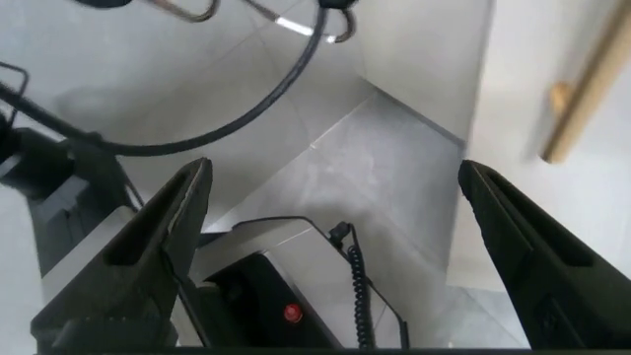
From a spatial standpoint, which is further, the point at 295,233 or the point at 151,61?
the point at 295,233

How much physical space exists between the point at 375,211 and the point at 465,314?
29.1cm

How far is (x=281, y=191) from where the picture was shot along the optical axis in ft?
3.023

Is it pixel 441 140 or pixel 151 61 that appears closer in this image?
pixel 151 61

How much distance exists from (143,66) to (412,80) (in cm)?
53.2

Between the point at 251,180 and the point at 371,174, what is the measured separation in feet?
1.114

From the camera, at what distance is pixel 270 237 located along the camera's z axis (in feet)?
2.698

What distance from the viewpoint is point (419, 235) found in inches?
29.26

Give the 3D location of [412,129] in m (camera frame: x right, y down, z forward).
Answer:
(0.269, -0.130, 0.884)

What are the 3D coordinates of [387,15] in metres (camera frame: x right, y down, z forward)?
(0.139, -0.304, 0.604)

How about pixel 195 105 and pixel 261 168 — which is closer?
pixel 195 105

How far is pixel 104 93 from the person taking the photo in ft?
1.916

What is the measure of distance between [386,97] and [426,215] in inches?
15.18

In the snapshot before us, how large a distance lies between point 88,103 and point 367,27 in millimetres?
565

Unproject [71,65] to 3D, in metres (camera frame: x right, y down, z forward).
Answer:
(-0.401, -0.185, 0.532)

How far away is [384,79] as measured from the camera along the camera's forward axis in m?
0.784

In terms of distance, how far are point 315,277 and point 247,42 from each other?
53.6 cm

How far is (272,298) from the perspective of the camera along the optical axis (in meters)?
0.717

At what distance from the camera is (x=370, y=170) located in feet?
2.843

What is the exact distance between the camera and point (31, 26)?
47.5 centimetres

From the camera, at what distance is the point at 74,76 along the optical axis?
0.544m
